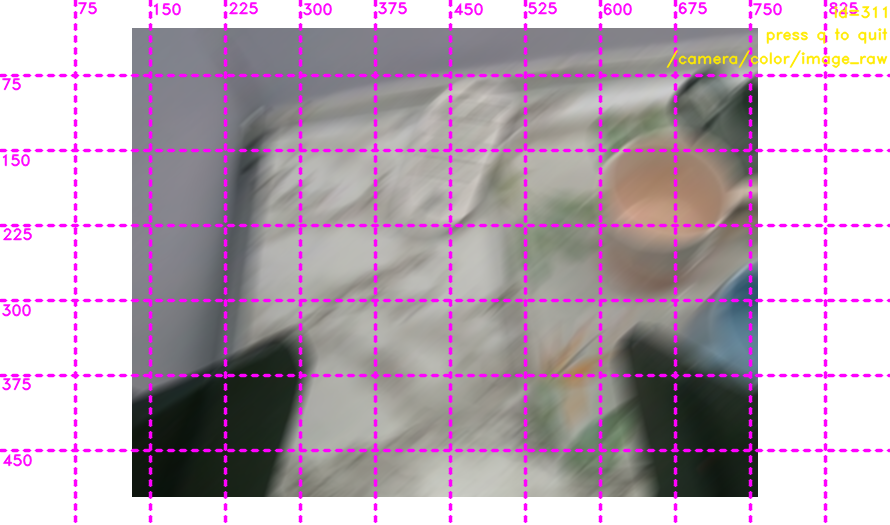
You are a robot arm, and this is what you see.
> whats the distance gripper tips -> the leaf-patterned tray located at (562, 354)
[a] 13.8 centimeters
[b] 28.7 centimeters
b
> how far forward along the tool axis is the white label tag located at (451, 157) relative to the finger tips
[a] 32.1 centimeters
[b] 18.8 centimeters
a
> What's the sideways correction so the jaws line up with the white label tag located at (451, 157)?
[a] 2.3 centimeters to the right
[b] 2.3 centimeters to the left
b
